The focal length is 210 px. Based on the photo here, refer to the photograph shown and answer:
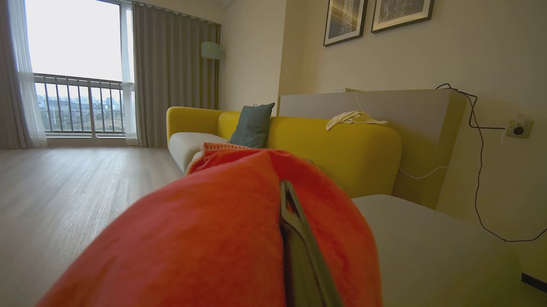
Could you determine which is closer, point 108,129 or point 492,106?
point 492,106

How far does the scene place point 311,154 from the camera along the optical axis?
50.77 inches

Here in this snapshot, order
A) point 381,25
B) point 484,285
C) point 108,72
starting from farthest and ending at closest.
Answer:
point 108,72 > point 381,25 > point 484,285

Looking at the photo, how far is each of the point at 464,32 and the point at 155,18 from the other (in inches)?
137.34

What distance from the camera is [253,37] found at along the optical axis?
257.1 centimetres

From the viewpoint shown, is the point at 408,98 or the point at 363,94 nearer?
the point at 408,98

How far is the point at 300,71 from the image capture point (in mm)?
2258

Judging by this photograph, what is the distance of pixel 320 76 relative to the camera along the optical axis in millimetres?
2045

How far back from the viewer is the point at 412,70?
1359mm

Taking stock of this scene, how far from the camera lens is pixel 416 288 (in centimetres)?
41.0

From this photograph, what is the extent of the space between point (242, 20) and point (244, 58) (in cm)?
52.1

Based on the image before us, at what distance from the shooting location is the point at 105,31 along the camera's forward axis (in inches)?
109.73

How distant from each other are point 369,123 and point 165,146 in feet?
10.21

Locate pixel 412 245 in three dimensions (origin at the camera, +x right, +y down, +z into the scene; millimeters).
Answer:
(372, 248, 557)

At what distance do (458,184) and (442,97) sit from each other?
48.1 centimetres

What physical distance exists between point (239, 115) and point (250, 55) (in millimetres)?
924

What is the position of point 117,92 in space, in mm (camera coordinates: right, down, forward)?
(-2251, -881, 3023)

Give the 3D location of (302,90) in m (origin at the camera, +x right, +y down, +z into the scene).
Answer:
(0.317, -0.673, 2.270)

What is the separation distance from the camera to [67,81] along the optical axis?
8.871 feet

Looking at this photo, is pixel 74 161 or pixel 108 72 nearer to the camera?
pixel 74 161

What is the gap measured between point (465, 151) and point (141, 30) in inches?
147.77

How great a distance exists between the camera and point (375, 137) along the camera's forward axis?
1011mm

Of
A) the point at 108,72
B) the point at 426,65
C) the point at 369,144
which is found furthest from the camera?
the point at 108,72
